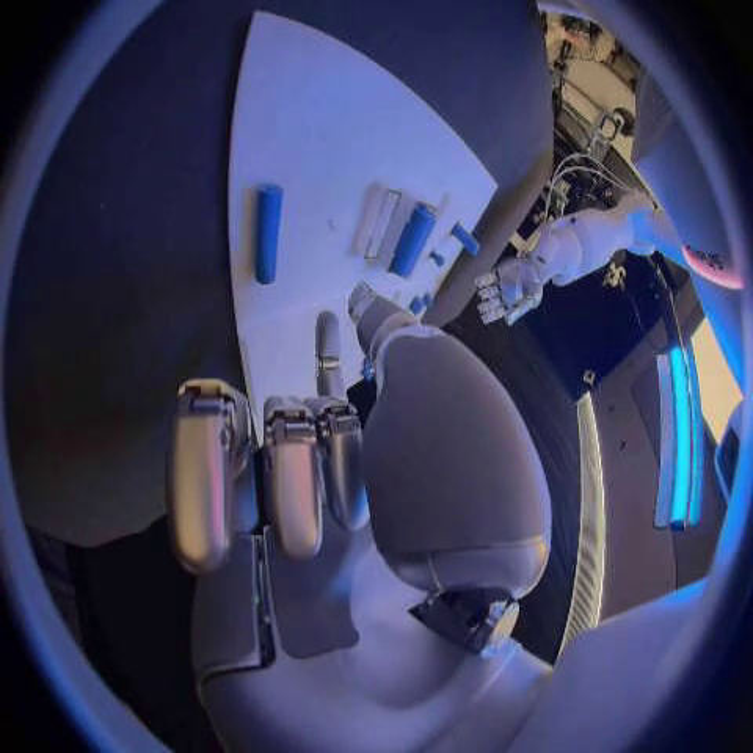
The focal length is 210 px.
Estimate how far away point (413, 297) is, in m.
0.357
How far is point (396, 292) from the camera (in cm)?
30.6
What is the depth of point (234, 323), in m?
0.145
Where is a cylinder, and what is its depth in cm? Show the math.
Position in the image: (269, 234)
Opposite edges: (263, 283), (270, 186)
Apparent span = √((270 - 263)² + (283 - 186)²) = 97 px
Physical span ≈ 4.8 cm
Distance from the camera = focal length · physical span / apparent span = 210 · 4.8 / 97 = 10.4 cm
